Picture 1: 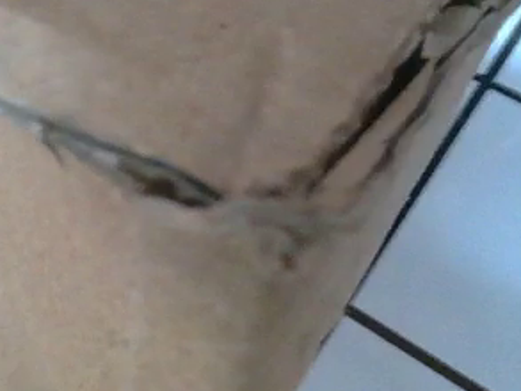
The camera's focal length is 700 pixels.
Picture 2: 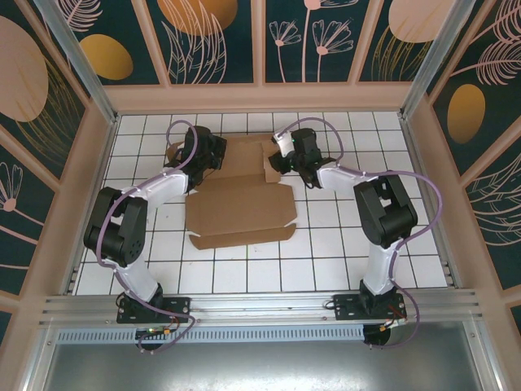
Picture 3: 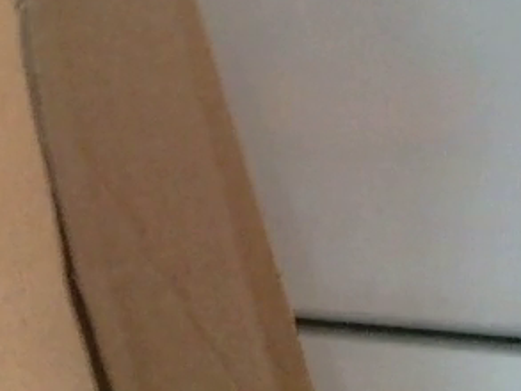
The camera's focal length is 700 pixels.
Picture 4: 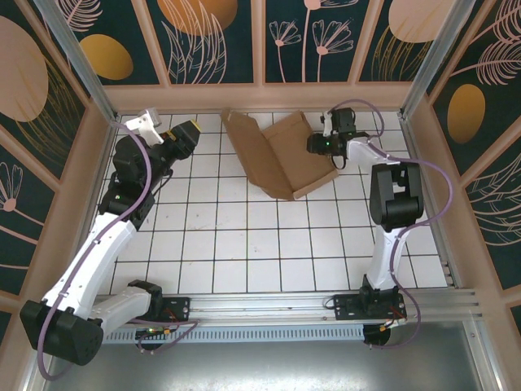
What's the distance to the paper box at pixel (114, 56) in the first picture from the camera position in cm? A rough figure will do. 7
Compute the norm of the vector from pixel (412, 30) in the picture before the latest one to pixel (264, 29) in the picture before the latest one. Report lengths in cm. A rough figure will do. 4
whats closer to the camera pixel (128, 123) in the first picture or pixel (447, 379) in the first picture pixel (128, 123) in the first picture
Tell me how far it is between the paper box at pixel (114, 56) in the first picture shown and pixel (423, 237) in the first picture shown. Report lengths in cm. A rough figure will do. 17
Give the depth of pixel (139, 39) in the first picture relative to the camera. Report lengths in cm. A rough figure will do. 7
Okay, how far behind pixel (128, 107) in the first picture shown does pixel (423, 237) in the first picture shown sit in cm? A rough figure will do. 16
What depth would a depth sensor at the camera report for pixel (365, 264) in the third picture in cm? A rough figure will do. 16
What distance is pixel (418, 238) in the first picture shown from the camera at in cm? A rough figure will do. 22
